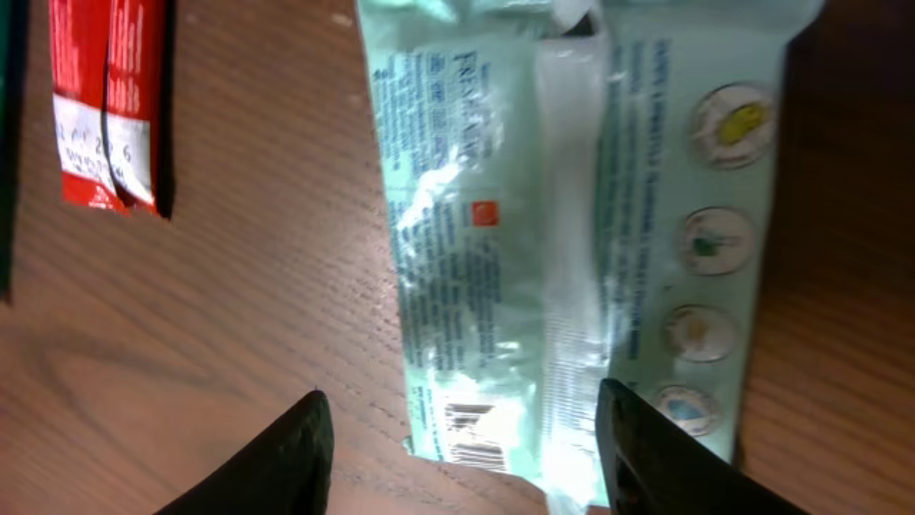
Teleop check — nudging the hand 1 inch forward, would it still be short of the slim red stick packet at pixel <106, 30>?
Yes.

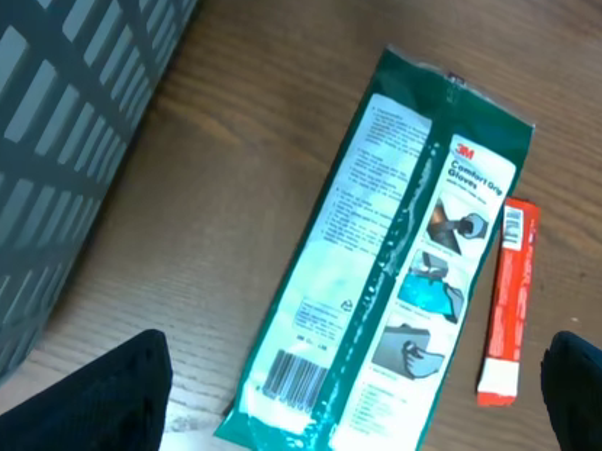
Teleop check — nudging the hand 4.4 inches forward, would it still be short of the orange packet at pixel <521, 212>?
Yes.

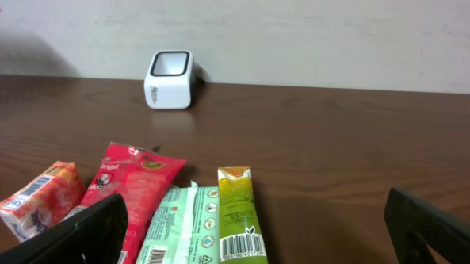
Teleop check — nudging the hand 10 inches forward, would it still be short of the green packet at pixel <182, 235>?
No.

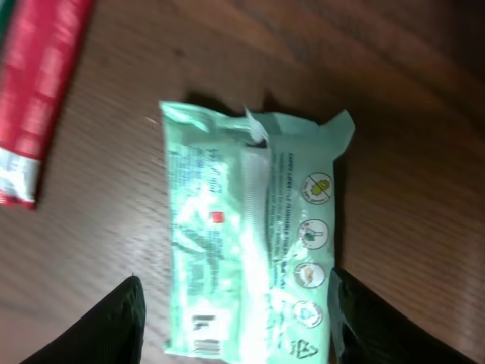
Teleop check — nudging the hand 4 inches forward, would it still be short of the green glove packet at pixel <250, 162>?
No.

